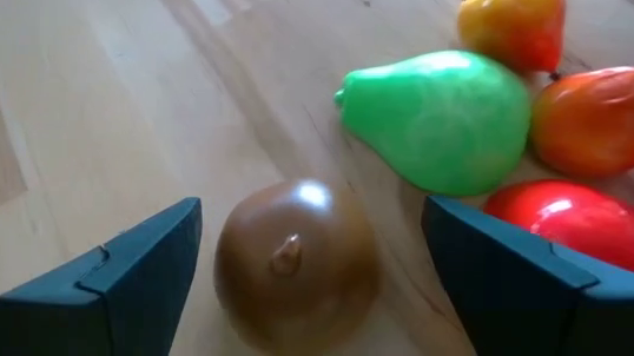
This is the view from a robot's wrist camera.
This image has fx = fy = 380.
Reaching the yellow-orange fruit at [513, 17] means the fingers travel 60 mm right, 51 mm up and 27 mm forward.
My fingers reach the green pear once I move 35 mm right, 23 mm up and 10 mm forward.
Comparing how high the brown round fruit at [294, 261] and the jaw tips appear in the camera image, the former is lower.
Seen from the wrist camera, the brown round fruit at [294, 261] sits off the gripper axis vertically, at 2 mm down.
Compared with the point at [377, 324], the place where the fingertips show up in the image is higher.
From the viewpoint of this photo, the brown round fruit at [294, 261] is 90 mm away.
